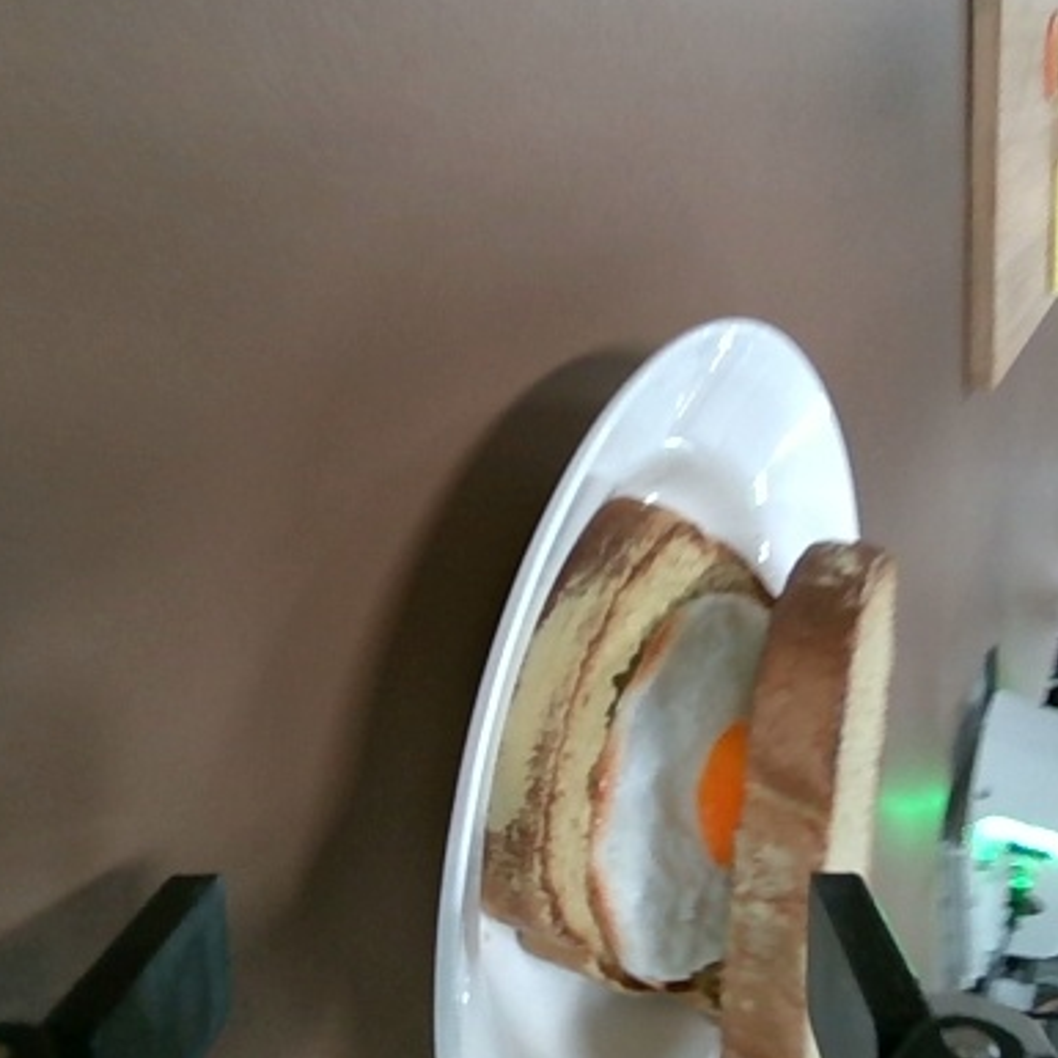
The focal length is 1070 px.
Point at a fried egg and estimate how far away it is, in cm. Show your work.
Pixel: (677, 751)
Edge pixels: (647, 979), (697, 600)
Span in pixels = √((697 − 647)² + (979 − 600)²) = 382 px
Actual span ≈ 8.4 cm
Distance from the camera = focal length × actual span ÷ span in pixels = 1070 × 8.4 ÷ 382 = 23.5 cm
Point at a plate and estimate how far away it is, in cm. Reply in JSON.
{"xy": [721, 432], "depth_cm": 27.1}
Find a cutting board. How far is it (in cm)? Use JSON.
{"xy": [1012, 119], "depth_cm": 65.2}
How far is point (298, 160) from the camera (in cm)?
16.6
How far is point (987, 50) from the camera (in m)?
0.605
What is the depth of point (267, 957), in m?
0.174
